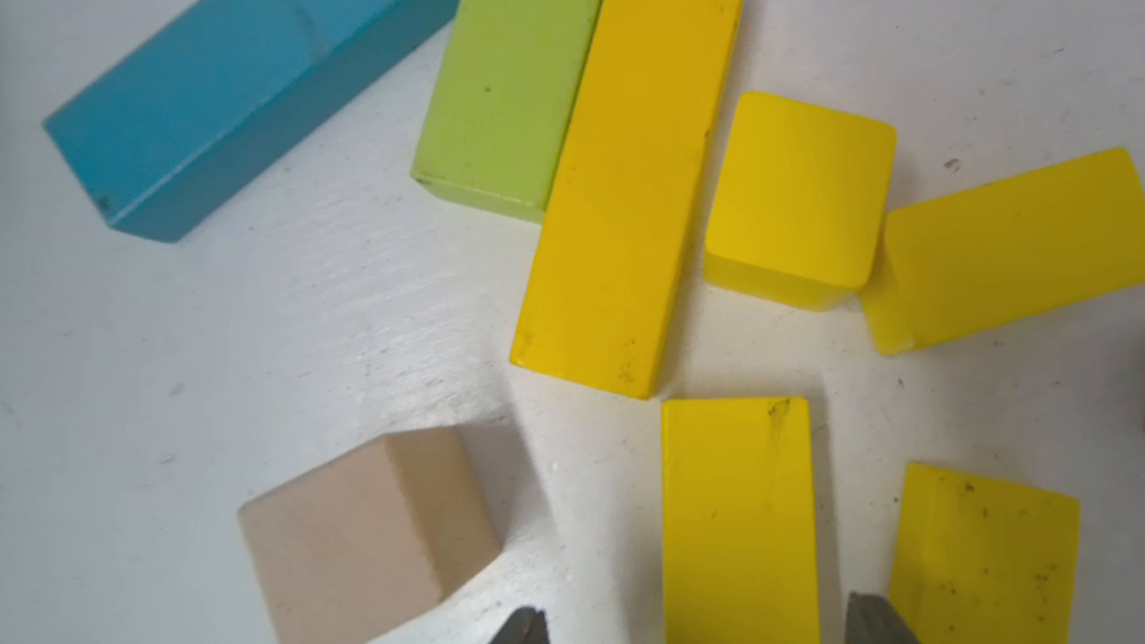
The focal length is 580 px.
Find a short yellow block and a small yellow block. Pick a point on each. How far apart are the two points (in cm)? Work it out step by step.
Short yellow block: pixel (592, 330), depth ≈ 11.7 cm
Small yellow block: pixel (741, 571), depth ≈ 11.2 cm
Difference across the image ≈ 5.2 cm
Depth difference = 11.7 - 11.2 = 0.5 cm
Total distance = √(difference across the image² + depth difference²) = √(5.2² + 0.5²) = 5.2 cm
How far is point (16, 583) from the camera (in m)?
0.12
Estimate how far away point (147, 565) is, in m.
0.12
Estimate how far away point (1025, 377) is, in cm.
12.9
